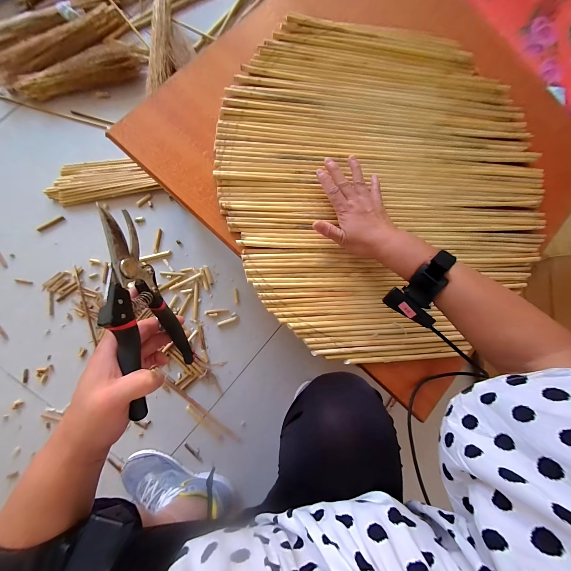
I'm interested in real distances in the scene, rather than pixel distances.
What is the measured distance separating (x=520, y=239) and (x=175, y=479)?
2.804 ft

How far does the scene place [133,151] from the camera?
14.87 inches

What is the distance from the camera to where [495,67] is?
0.501 m

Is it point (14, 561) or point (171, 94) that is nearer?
point (14, 561)

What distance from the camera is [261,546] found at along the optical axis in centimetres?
22.0

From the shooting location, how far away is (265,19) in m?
0.426

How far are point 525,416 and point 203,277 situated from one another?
0.588 meters

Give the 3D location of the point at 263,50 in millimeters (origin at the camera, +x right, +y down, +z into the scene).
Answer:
(-37, -390, 405)

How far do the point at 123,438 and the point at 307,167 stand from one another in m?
0.690

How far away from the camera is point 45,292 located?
56.1cm

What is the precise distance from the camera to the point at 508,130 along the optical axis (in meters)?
0.469

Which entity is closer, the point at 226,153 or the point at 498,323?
the point at 498,323

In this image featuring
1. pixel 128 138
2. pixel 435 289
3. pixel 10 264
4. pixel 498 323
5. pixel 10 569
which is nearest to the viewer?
pixel 10 569

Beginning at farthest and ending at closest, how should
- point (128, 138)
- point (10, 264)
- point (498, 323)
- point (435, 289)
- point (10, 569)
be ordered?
point (10, 264) → point (128, 138) → point (435, 289) → point (498, 323) → point (10, 569)

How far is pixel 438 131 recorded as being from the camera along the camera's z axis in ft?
1.458

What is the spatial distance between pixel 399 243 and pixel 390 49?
0.377 metres

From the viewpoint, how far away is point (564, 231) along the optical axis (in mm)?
878

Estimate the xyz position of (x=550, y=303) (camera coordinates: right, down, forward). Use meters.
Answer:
(0.840, 0.056, 0.774)

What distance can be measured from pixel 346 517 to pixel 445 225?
46.6cm

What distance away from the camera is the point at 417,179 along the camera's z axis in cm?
43.9

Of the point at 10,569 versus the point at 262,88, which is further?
the point at 262,88

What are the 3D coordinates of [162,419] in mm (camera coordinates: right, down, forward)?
(-288, 314, 573)

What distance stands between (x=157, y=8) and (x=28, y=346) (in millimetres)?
851
